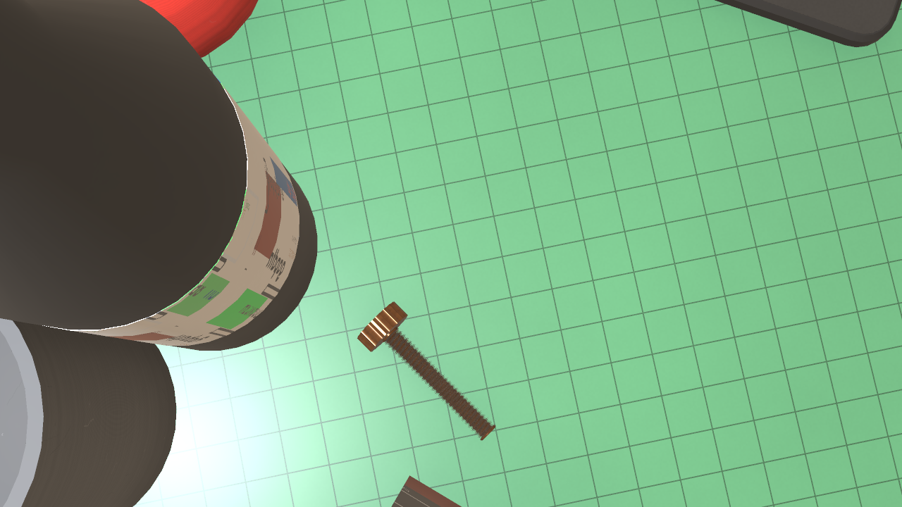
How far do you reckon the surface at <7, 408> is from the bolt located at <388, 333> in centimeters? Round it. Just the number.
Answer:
11
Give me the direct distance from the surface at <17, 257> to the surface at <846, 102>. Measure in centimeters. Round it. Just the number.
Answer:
25
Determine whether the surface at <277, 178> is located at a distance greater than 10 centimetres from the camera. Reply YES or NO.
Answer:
YES
